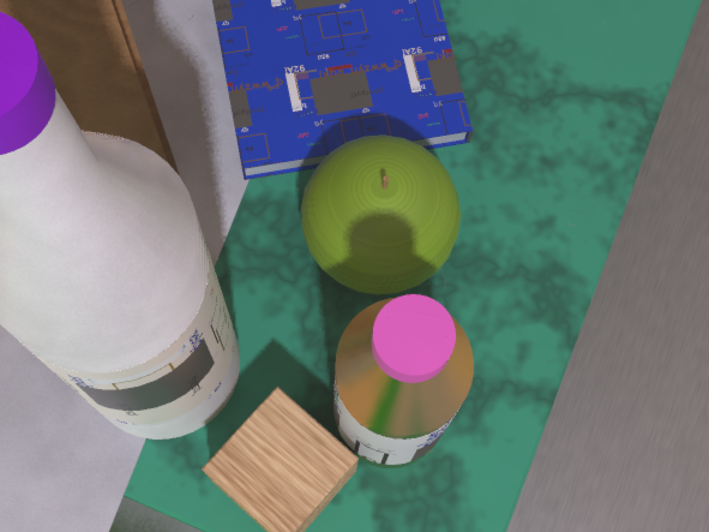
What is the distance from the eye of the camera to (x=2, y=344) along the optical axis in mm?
527

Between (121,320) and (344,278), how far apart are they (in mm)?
180

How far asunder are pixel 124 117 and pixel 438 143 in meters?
0.179

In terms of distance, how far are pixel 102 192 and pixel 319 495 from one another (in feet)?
0.679

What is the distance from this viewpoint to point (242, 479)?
46.1 cm

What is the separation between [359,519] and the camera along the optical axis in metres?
0.505

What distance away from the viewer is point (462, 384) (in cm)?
41.0

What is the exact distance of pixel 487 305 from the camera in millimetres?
540

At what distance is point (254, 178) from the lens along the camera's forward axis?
21.97 inches

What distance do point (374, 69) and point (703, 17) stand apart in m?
1.018

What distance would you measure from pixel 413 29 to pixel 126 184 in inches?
11.65

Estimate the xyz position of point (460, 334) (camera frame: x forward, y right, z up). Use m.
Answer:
(0.415, 0.042, -0.027)

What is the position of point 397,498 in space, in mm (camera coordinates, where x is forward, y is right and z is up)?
(508, 21, -113)

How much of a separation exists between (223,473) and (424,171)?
165 mm

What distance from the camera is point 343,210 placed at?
18.97 inches

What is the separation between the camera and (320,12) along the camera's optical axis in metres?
0.573

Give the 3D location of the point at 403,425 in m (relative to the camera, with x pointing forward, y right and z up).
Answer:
(0.407, 0.019, -0.062)

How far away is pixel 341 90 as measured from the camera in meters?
0.559
